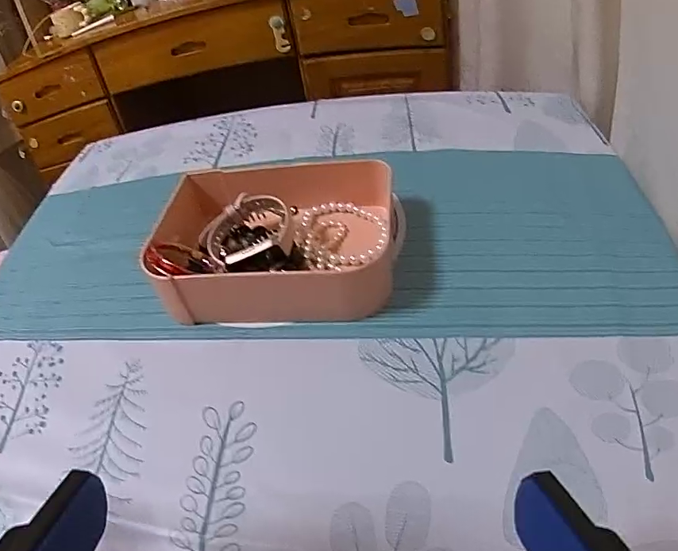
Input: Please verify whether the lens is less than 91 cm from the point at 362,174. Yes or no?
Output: yes
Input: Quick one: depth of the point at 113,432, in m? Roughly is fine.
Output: The depth is 0.28 m.
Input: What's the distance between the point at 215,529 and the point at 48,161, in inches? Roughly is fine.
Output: About 52 in, straight-line.
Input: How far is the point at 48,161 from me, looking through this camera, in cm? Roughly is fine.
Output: Close to 120 cm.
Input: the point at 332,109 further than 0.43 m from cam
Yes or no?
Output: yes
